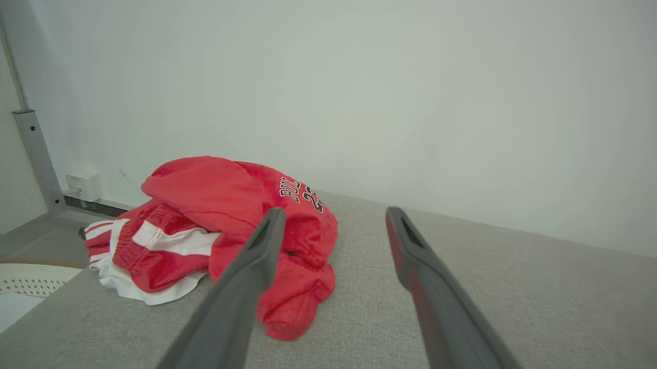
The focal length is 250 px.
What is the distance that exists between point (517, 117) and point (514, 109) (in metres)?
0.020

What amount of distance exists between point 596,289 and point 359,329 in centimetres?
34.4

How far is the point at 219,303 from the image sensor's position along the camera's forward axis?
0.064 metres

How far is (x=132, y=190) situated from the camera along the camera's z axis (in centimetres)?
79.7

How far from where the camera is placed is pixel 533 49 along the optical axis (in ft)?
1.661

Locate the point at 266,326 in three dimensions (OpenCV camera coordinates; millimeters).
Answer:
(-50, 121, 207)

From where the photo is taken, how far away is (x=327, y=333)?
0.215 meters

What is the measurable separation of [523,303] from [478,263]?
64 millimetres

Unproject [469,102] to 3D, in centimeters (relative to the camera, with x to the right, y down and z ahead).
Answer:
(32.1, -17.5, 56.2)

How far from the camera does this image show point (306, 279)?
0.229 metres

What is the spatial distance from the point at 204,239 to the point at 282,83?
1.518 ft

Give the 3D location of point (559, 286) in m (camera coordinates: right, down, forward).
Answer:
(0.296, 0.136, 0.309)

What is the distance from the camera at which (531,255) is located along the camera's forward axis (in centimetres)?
36.9

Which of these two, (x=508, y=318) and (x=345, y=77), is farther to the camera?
(x=345, y=77)

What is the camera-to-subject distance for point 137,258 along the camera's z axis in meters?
0.214

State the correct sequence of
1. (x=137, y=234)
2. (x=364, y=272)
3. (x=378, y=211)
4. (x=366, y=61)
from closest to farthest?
(x=137, y=234), (x=364, y=272), (x=378, y=211), (x=366, y=61)

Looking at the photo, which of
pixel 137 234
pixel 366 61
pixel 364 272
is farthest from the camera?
pixel 366 61

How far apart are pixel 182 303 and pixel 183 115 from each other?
58.1 cm

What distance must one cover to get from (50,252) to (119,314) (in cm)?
75.8

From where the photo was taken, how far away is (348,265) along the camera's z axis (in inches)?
11.38

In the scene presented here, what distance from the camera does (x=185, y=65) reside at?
0.608 meters

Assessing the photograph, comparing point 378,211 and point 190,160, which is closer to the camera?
point 190,160

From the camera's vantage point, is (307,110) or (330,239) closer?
(330,239)
